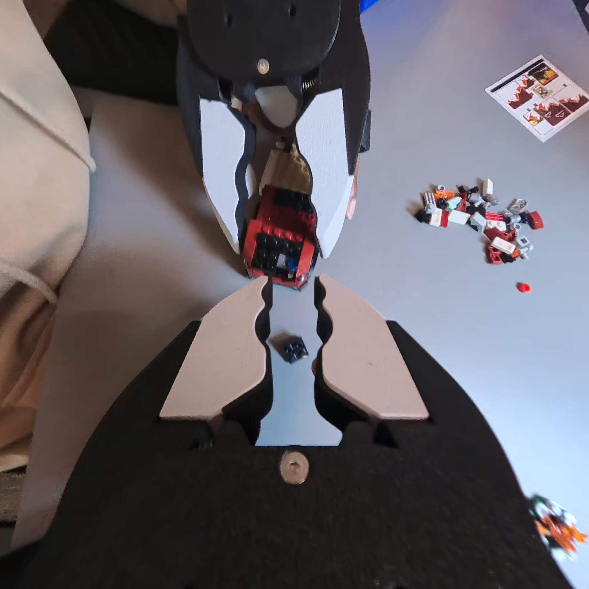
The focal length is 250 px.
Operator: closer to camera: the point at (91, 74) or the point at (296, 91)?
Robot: The point at (296, 91).
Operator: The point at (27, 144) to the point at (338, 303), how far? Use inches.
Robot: About 9.4 in.
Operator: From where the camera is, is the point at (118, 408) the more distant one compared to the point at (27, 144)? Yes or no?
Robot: No.
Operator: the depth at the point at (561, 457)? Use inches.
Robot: About 7.0 in.
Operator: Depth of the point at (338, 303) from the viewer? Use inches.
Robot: About 4.1 in.
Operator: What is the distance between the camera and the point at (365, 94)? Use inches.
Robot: About 4.8 in.
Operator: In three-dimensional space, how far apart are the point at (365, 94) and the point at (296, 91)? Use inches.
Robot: About 1.4 in.
